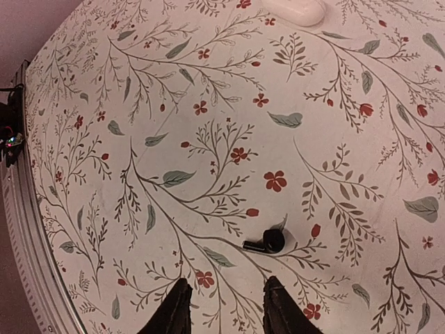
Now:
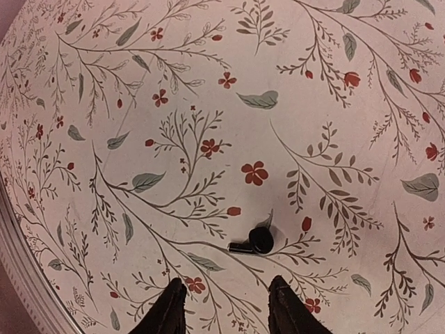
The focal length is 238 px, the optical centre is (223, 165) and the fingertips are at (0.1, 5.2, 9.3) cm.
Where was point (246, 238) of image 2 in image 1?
[261, 238]
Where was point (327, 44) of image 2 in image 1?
[347, 79]
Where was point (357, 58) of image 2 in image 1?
[372, 92]
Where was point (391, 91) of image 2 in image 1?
[400, 122]
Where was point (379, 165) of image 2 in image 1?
[384, 185]
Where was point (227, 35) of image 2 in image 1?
[265, 62]
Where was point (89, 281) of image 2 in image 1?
[99, 266]
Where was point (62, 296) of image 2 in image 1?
[66, 278]
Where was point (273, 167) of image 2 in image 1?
[292, 177]
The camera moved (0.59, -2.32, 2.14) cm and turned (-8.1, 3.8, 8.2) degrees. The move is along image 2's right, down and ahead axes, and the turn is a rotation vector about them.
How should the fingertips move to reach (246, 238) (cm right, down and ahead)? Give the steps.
Same point in image 1: (261, 238)
Lens distortion: small
With the camera's turn undone = (261, 238) rotated by (8.1, -3.8, -8.2) degrees = (251, 197)
Shift in y = 197 − 238 = -41 px
Pixels from centre = 197 − 165 = 32 px
Depth = (focal length × move down − pixels from centre × move ahead) ÷ shift = (238 × (-2.32) − 32 × 2.14) ÷ (-41) = (-552.16 − 68.48) ÷ (-41) = -620.64 ÷ (-41) = 15.1 cm
Right of the camera ≈ 1.5 cm
Down from the camera ≈ 4.8 cm
Offset = (right, down, depth) − fingertips = (1.5, 4.8, 15.1) − (0.1, 5.2, 9.3) = (1.4, -0.4, 5.8) cm
Between the fingers? no
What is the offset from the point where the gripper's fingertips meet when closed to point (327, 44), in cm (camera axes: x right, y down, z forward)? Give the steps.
Same point in image 1: (347, 79)
Lens distortion: significant, but it mostly cancels in the depth
With the camera's turn undone = (347, 79) rotated by (8.1, -3.8, -8.2) degrees = (319, 25)
Shift in y = 25 − 44 = -19 px
Pixels from centre = 25 − 165 = -140 px
Depth = (focal length × move down − pixels from centre × move ahead) ÷ shift = (238 × (-2.32) − (-140) × 2.14) ÷ (-19) = (-552.16 − (-299.6)) ÷ (-19) = -252.56 ÷ (-19) = 13.3 cm
Right of the camera ≈ 6.9 cm
Down from the camera ≈ -8.0 cm
Offset = (right, down, depth) − fingertips = (6.9, -8.0, 13.3) − (0.1, 5.2, 9.3) = (6.8, -13.2, 4.0) cm
Between the fingers? no
